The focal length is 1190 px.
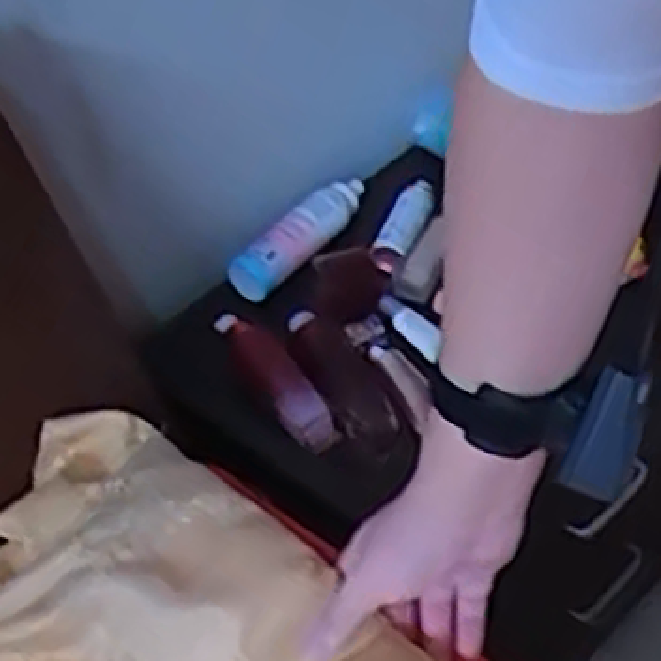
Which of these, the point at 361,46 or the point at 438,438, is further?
the point at 361,46

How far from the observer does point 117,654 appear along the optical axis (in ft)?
2.326

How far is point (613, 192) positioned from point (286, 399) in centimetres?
43.4

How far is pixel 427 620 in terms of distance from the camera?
0.722 m

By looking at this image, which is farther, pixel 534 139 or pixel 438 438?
pixel 438 438

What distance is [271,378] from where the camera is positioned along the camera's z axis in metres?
0.949

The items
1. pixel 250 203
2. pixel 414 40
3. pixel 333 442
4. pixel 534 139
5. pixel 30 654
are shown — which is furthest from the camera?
pixel 414 40

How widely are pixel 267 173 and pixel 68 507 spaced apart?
0.408m

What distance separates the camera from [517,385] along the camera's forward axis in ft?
1.897

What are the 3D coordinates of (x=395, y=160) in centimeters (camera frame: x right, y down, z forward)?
(6.4, -16.7, 117.0)

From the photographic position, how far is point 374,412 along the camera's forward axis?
91.4 centimetres

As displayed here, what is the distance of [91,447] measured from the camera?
0.832 m

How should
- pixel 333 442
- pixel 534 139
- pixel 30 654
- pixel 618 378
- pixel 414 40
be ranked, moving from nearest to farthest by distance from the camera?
pixel 534 139, pixel 618 378, pixel 30 654, pixel 333 442, pixel 414 40

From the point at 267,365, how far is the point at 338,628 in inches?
13.02

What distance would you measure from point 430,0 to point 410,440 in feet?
1.635

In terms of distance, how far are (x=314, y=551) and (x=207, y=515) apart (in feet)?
0.231

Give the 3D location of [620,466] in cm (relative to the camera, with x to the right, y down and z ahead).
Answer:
(14.5, 6.8, 58.8)

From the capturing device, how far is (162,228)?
991 millimetres

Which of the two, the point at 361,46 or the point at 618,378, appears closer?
the point at 618,378

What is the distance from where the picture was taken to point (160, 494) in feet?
2.464

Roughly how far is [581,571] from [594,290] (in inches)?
23.02

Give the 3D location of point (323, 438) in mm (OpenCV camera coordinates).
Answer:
(-5, 82, 901)

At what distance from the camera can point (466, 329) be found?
22.68 inches
